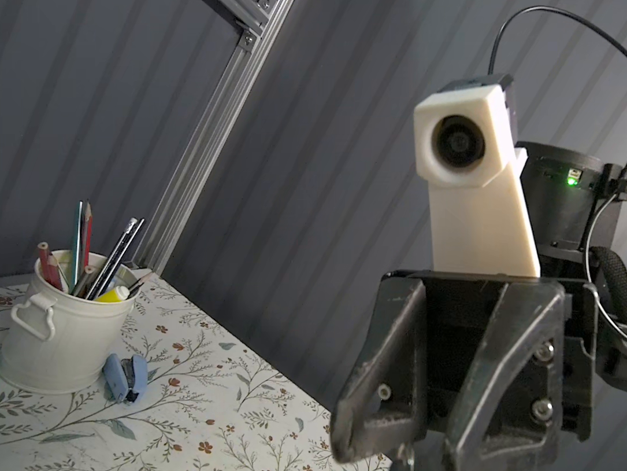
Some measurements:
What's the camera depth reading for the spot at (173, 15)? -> 0.614 m.
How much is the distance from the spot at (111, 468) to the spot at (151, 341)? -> 0.209 m.
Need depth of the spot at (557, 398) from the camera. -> 0.131 m.
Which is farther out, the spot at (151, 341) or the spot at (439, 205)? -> The spot at (151, 341).
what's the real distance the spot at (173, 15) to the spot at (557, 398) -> 0.649 m.
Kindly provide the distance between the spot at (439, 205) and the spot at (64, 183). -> 0.603 m.
